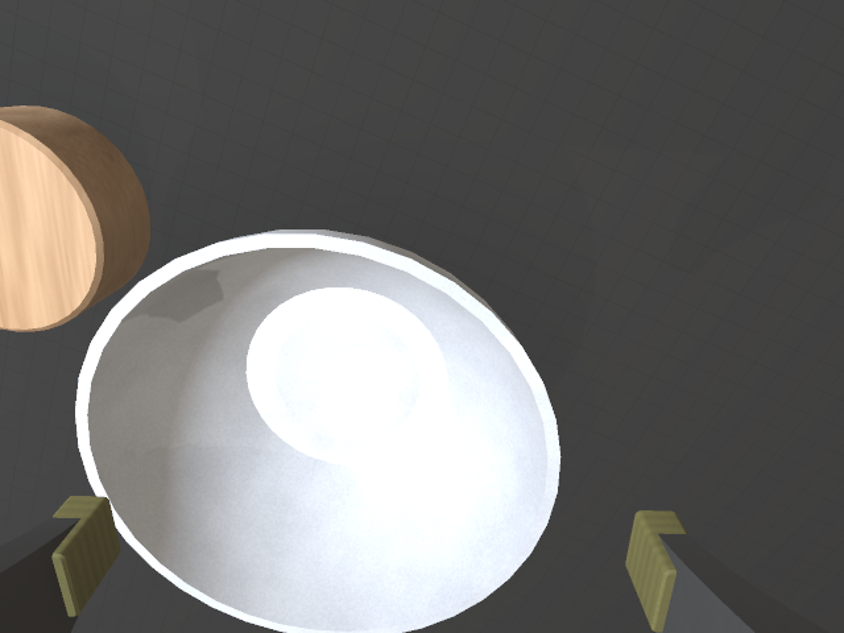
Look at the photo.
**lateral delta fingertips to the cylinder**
8 centimeters left

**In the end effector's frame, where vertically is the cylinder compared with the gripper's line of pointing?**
6 centimeters up

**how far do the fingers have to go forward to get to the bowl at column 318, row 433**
7 centimeters

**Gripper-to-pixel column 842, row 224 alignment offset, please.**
12 centimeters right / 5 centimeters up

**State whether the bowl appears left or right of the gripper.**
left

